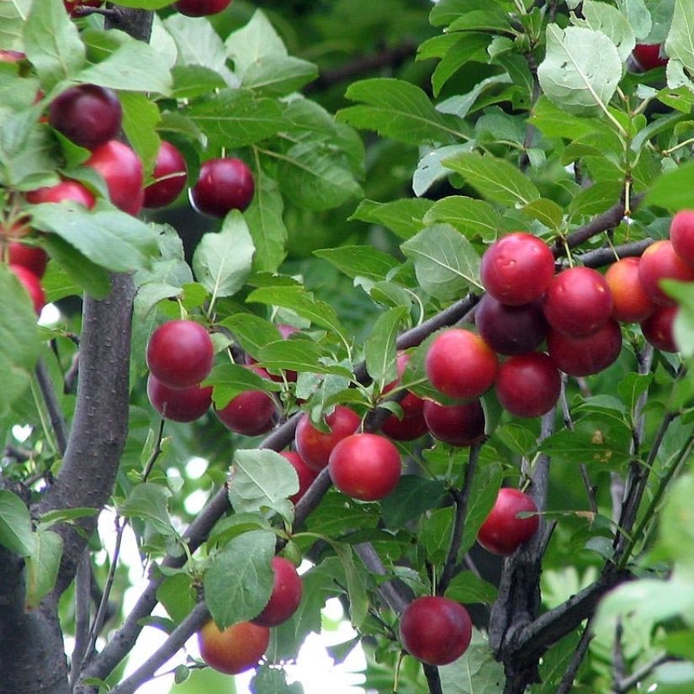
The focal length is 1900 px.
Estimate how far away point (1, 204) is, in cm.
64.1
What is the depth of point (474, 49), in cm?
94.0
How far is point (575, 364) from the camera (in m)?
0.737
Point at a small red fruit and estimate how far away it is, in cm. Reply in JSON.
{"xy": [461, 364], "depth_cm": 72.7}
